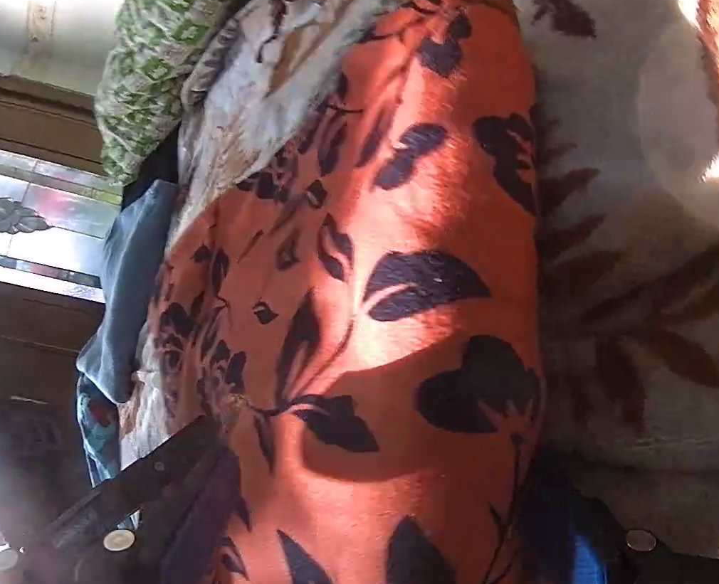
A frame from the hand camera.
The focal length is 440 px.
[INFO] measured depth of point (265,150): 14.0 in
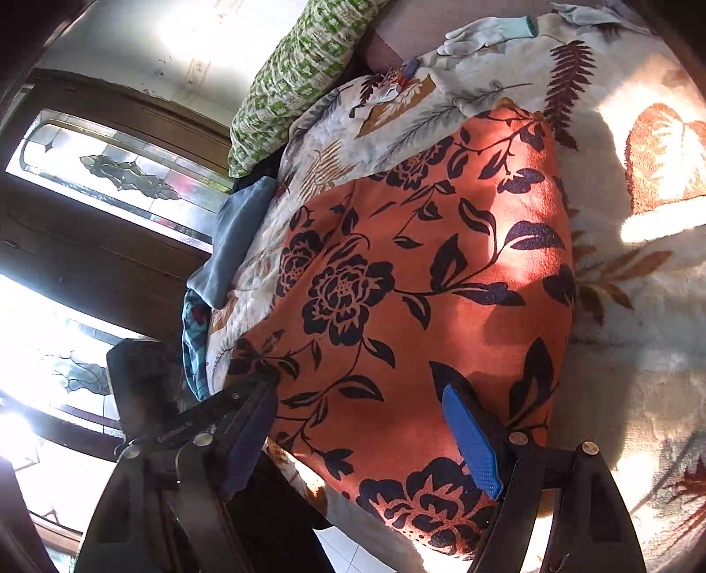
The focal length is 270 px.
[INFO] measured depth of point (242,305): 18.6 in
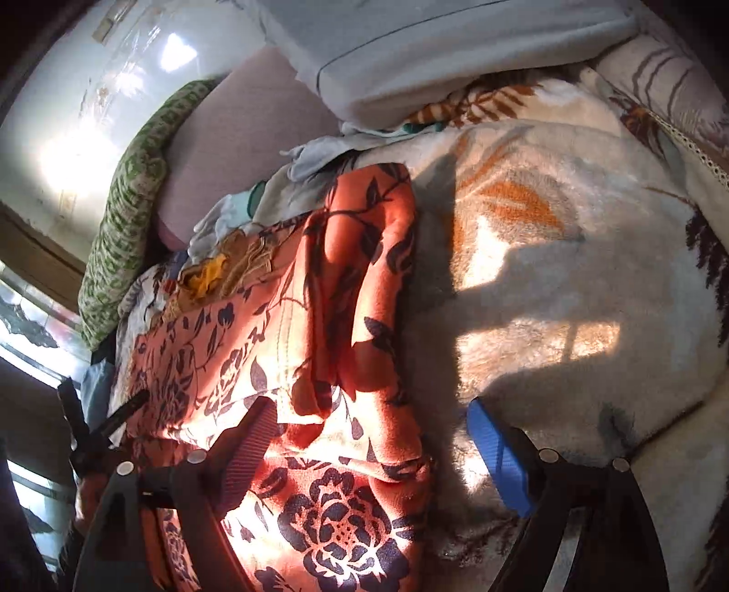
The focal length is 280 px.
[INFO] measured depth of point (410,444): 4.3 in
